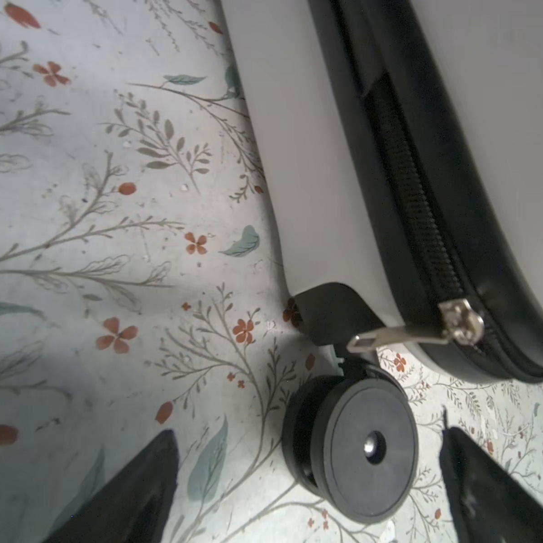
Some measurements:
If a ripple spread out evenly in all directions from the camera, which object would it pass first, the silver zip slider at pixel <461, 319> or the small wheel at pixel <364, 428>? Return JSON.
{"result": "the silver zip slider"}

Suppose someone insists the small wheel at pixel <364, 428> is not farther from the camera than the silver zip slider at pixel <461, 319>. Are they wrong or right? Return JSON.
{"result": "wrong"}

If someone at the camera is told to take the leftmost of the two, which do they pick, the silver zip slider at pixel <461, 319> or the small wheel at pixel <364, 428>? Return JSON.
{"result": "the small wheel"}

If someone accidentally deleted half the image and the small wheel at pixel <364, 428> survived, which half went, right or left? Return JSON.
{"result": "left"}

Should someone push the silver zip slider at pixel <461, 319> leftward, as the camera sees it, to bring it within the gripper's reach? Return JSON.
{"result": "yes"}

If rows were numbered upward starting from the bottom edge, which of the silver zip slider at pixel <461, 319> or the small wheel at pixel <364, 428> would be in a higher-numbered row? Return JSON.
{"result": "the silver zip slider"}

